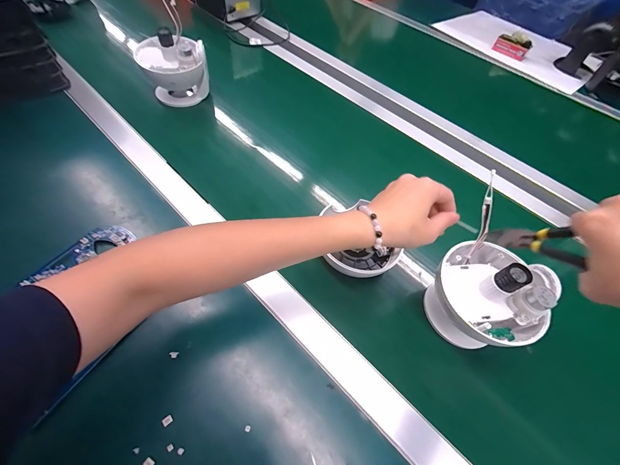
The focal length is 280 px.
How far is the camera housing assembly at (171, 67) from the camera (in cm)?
53.5
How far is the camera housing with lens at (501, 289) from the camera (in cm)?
33.0
